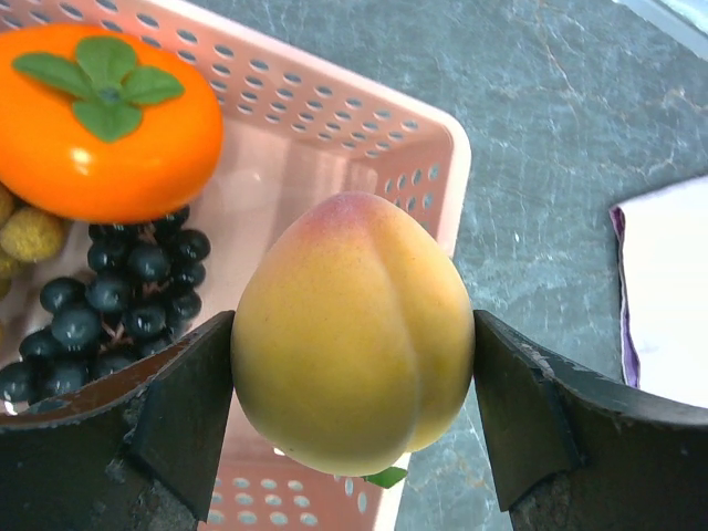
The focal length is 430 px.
Input: Farther one, the surface at (101, 370) or the surface at (413, 241)?
Output: the surface at (101, 370)
Input: Give me the range from the camera to the red blush near (347, 210). No need to be exact.
Output: approx. 12 cm
Input: Depth-wise, which is further back, the pink perforated plastic basket near (412, 142) or the surface at (105, 430)?
Output: the pink perforated plastic basket near (412, 142)
